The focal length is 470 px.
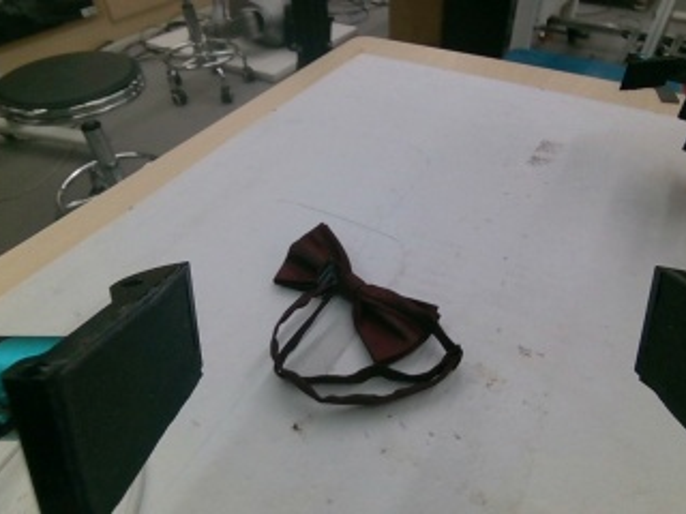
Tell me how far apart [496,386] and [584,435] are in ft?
0.172

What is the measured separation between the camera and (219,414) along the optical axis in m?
0.271

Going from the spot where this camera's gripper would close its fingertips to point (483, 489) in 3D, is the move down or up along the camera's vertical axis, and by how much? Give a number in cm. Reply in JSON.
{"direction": "down", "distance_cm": 11.0}

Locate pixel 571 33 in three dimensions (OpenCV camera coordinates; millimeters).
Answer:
(1203, -1181, 2366)

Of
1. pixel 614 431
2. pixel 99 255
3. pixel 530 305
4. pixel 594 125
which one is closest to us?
pixel 614 431

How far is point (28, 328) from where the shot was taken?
0.326 meters

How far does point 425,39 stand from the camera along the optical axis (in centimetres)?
225.0

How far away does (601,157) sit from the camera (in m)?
0.436

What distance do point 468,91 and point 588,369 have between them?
0.387 metres

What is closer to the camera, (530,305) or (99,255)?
(530,305)

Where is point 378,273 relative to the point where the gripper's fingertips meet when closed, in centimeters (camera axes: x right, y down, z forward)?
(1.0, 0.4, 23.1)

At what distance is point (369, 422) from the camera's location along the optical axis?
0.260 metres

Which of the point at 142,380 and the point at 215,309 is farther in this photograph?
the point at 215,309

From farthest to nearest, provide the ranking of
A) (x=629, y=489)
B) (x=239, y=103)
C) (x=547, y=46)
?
(x=547, y=46)
(x=239, y=103)
(x=629, y=489)

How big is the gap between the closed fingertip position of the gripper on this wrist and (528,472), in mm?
179

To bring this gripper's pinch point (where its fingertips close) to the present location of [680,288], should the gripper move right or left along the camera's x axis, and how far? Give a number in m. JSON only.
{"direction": "right", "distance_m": 0.046}

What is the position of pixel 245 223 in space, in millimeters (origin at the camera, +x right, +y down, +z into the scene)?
(-80, -28, 393)

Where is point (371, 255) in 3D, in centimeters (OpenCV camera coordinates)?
(2.3, -0.1, 35.6)

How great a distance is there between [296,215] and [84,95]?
894 mm

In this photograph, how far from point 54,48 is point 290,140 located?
99.82 inches

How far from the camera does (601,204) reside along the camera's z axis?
385 mm

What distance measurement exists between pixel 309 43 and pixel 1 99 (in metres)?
0.818

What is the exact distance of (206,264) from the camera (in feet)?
1.184

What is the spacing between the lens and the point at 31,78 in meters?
1.118

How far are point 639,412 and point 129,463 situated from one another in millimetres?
277

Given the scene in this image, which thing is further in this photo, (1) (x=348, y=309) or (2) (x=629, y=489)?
(1) (x=348, y=309)

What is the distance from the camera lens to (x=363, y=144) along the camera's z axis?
47.5 cm
